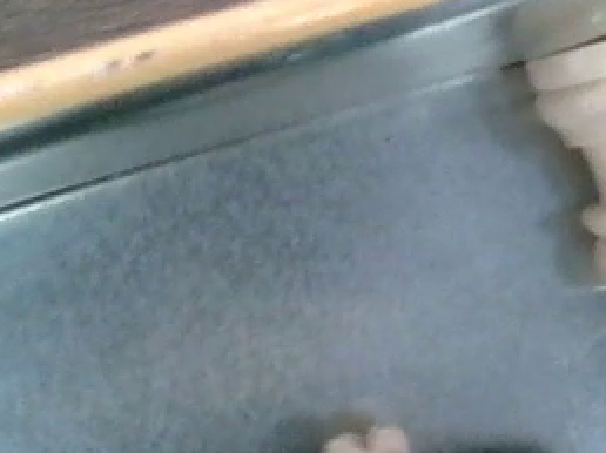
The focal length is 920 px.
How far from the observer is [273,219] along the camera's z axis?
10.2cm

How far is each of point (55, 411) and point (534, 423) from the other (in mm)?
52

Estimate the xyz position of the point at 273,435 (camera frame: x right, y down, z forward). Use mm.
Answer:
(-3, 23, 102)

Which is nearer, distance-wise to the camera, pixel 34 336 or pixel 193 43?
pixel 193 43

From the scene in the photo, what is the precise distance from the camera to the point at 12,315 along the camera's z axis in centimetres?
10.1

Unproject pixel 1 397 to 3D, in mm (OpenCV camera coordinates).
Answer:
(-31, 18, 101)

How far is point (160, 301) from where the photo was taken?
10.2 cm

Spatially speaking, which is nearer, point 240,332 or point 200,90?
point 200,90

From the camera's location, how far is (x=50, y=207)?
0.101 meters

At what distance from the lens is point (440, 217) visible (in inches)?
4.03

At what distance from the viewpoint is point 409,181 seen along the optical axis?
0.102 m

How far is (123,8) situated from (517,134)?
0.046 metres

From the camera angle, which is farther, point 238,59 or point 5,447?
point 5,447

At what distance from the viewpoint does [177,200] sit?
4.02 inches

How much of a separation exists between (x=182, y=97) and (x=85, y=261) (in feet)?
0.138

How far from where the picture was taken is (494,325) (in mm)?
102

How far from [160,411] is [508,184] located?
0.046m

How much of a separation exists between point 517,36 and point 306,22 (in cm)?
3.4

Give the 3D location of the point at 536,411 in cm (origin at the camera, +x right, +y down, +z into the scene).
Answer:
(2.7, 2.1, 10.2)

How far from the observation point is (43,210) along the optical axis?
101 mm
